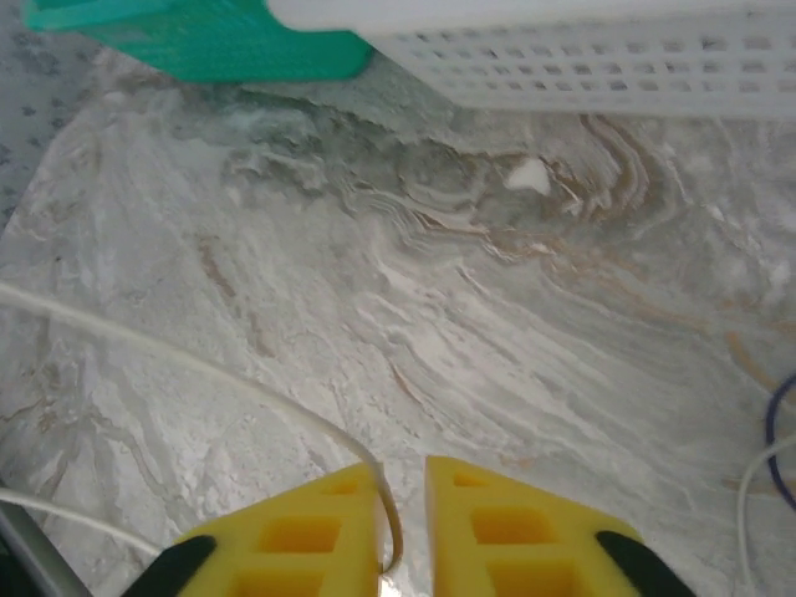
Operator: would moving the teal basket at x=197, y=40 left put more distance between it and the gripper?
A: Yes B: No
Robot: A
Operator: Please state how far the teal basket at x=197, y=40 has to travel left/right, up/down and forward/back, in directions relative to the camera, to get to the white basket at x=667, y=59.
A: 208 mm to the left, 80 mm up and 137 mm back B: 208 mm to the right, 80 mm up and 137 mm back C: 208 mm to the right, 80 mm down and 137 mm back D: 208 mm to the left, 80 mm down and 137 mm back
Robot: C
